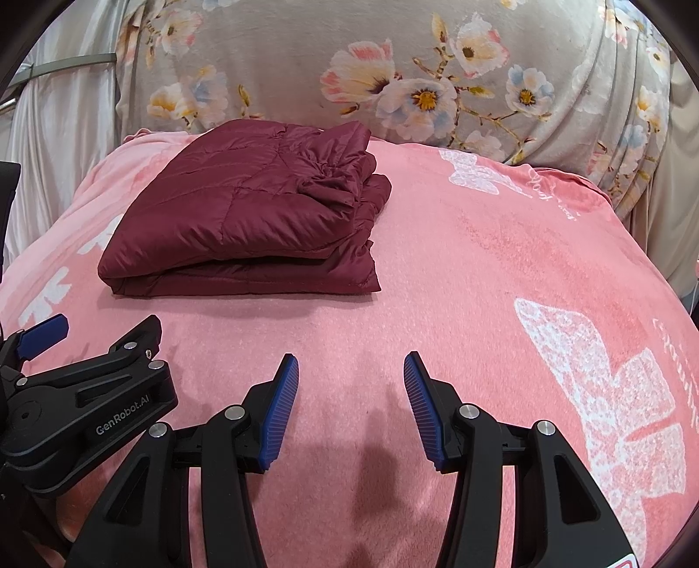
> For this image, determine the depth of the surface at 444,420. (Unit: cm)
7.4 cm.
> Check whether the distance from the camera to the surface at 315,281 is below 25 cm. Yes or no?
Yes.
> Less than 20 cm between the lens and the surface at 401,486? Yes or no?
Yes.
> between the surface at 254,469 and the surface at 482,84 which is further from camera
The surface at 482,84.
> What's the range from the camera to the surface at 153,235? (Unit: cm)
15.8 cm.
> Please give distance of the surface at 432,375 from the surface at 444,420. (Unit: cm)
8.5 cm.
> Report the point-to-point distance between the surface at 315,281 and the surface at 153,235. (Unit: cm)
13.0 cm.
